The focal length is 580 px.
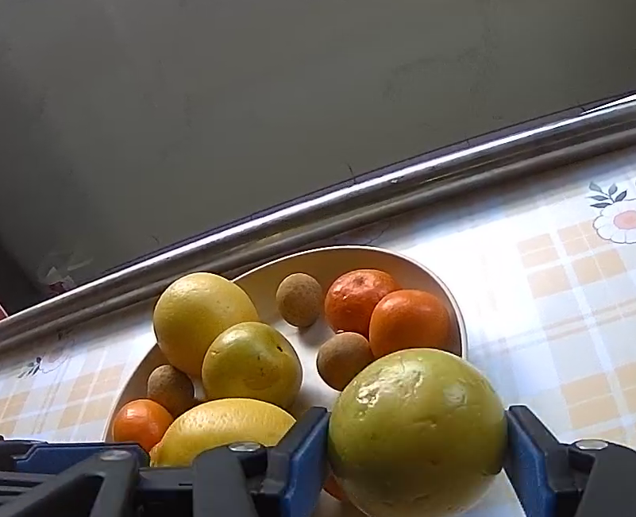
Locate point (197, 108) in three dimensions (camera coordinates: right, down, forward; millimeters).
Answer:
(-302, -364, 1401)

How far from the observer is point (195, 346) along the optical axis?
11.70 inches

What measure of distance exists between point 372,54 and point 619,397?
120.0 cm

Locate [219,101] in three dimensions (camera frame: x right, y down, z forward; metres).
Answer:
(-0.244, -0.376, 1.385)

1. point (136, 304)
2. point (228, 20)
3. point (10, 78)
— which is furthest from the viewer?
point (10, 78)

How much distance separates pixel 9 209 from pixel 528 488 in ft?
5.886

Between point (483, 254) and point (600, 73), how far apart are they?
46.66 inches

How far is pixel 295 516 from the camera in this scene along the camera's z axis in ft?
0.312

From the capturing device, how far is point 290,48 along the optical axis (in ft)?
4.256

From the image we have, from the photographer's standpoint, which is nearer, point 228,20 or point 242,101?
point 228,20

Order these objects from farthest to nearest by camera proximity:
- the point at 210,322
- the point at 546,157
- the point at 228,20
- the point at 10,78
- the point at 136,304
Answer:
the point at 10,78 > the point at 228,20 > the point at 136,304 > the point at 546,157 > the point at 210,322

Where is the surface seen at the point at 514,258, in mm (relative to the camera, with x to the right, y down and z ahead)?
(104, 0, 302)

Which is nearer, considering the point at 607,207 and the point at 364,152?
the point at 607,207

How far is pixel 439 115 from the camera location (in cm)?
136.6

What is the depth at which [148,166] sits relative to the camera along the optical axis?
1.500m

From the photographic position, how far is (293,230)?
1.290 feet

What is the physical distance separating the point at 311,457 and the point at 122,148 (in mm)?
1489

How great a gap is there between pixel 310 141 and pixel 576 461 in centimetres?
138.5

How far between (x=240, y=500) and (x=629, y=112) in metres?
0.341

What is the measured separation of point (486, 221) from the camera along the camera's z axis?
33.6cm

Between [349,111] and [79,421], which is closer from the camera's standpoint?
[79,421]

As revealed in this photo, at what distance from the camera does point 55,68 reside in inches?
53.17

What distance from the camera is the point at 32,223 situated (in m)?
1.621
